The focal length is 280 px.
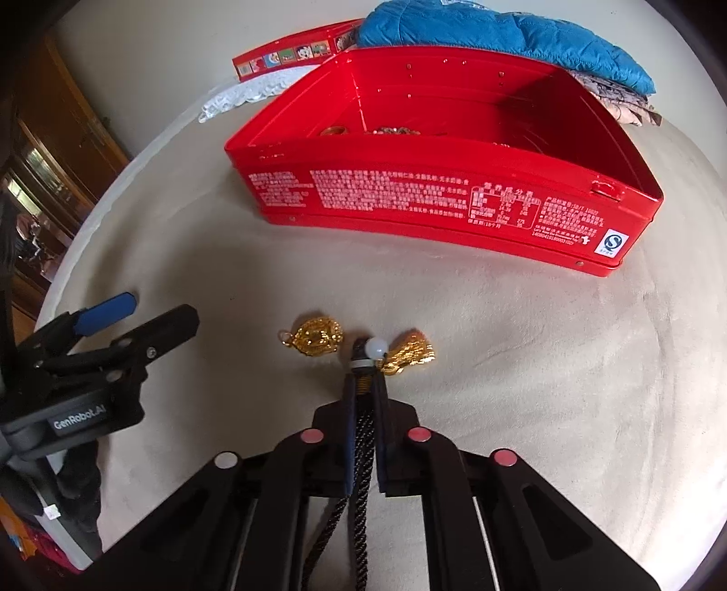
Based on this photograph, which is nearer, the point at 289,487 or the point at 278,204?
the point at 289,487

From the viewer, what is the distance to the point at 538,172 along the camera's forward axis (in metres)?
0.090

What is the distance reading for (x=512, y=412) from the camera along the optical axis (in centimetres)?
10.6

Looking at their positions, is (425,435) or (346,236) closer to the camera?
(425,435)

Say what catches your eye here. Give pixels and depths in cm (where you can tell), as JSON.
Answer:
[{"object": "open red tin", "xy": [445, 200], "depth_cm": 12.4}, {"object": "black braided cord", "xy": [361, 455]}, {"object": "white bead", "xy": [377, 348], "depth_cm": 12.5}]

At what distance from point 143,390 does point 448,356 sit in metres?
0.199

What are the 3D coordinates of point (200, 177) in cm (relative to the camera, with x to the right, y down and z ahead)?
(-18.7, -15.1, 25.3)

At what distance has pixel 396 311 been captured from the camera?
0.454 feet

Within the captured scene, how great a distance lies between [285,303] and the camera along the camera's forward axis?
0.152 meters

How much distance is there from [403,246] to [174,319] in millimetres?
129

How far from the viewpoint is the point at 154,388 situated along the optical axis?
0.474ft

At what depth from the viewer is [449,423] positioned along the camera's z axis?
0.110 meters

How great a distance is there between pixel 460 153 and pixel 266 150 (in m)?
0.096

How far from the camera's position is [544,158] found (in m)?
0.082

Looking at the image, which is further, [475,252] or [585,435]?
[475,252]

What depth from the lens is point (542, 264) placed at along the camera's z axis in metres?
0.134

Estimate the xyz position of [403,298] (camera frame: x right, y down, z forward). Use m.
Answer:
(0.020, -0.005, 0.140)
